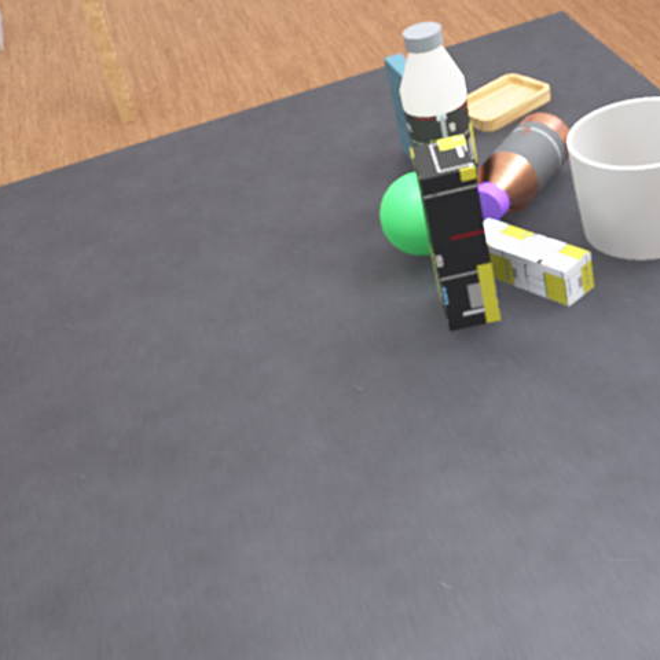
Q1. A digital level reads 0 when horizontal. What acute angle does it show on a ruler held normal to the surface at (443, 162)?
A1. Approx. 90°

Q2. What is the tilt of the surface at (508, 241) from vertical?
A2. Approx. 90°

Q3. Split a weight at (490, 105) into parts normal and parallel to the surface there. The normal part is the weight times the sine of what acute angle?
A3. Approx. 90°

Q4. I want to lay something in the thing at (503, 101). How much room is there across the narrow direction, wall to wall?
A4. Approx. 5 centimeters

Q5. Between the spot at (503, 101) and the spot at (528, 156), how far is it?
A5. Approx. 20 centimeters

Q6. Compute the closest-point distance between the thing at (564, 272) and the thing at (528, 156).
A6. Approx. 2 centimeters

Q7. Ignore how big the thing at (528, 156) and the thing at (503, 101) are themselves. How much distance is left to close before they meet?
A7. Approx. 7 centimeters

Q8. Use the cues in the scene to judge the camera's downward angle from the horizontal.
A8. Approx. 34°

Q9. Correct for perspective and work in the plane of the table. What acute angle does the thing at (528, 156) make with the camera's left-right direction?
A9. Approx. 57°

